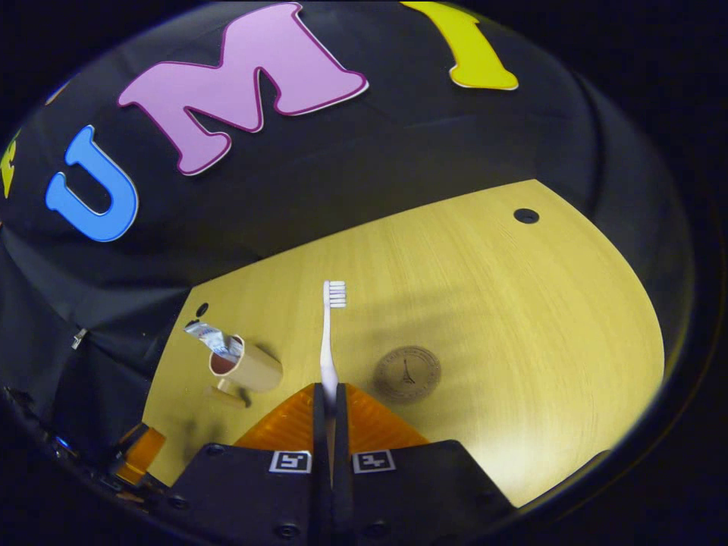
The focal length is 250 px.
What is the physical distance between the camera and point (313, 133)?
0.338 m

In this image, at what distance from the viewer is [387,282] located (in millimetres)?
437

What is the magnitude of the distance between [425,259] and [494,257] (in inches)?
5.07

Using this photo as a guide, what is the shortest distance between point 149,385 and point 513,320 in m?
1.267

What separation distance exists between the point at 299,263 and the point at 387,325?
298 millimetres

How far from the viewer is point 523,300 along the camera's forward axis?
0.313 m

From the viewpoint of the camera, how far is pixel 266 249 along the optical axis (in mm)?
566

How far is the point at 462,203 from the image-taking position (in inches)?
20.33

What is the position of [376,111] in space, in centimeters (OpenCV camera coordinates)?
(3.6, -30.2, 32.4)

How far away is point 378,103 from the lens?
310mm

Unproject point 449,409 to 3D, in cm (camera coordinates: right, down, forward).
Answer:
(11.5, 18.7, 24.6)

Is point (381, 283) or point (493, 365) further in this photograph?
point (381, 283)

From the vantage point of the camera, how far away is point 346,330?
1.281 ft

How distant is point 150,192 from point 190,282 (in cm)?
39.3

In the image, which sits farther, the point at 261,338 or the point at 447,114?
the point at 261,338

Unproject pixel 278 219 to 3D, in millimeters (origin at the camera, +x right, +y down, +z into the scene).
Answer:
(-180, -133, 492)

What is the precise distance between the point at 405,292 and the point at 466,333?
133 mm

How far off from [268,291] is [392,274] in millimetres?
289

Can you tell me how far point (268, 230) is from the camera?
0.513m

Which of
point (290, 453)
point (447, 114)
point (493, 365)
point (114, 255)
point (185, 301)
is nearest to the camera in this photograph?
point (290, 453)

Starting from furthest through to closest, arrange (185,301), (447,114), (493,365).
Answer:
(185,301) → (447,114) → (493,365)

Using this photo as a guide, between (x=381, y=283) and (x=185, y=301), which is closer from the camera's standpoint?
(x=381, y=283)

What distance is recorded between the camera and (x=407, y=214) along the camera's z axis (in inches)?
21.84
